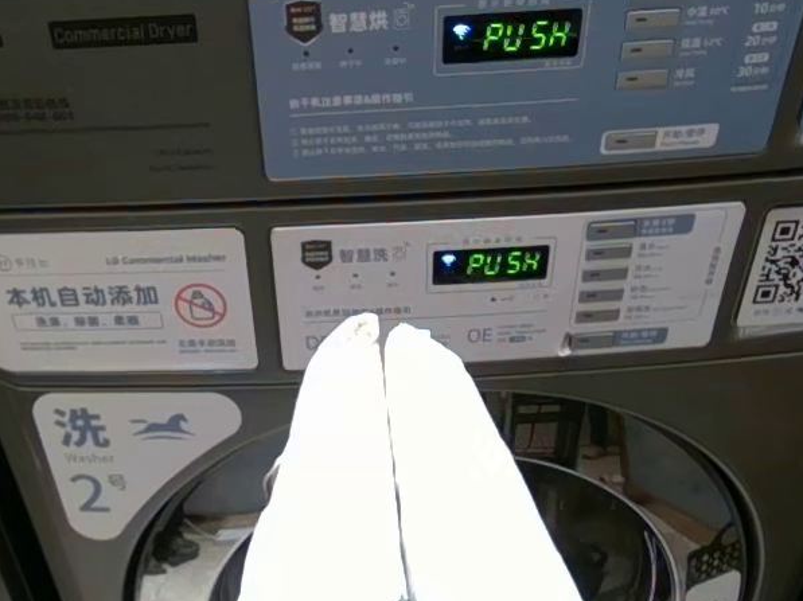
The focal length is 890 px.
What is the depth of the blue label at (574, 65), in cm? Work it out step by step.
Actual span ≈ 27.9 cm
Edges: (256, 86), (792, 51)
Span in the image = sqrt((792 - 256)^2 + (86 - 51)^2) = 537 px
Distance = focal length * actual span / span in the image = 890 * 27.9 / 537 = 46.2 cm
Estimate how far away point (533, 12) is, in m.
0.444
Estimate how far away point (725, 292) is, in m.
0.556
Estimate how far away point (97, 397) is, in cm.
61.4
